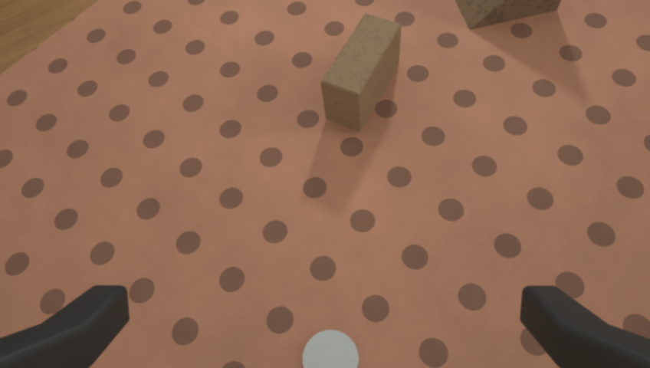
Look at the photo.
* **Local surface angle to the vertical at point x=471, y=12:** 45 deg
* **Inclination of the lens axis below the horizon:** 61 deg
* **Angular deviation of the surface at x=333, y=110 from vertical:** 0 deg
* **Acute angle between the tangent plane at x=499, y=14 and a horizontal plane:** 90 deg
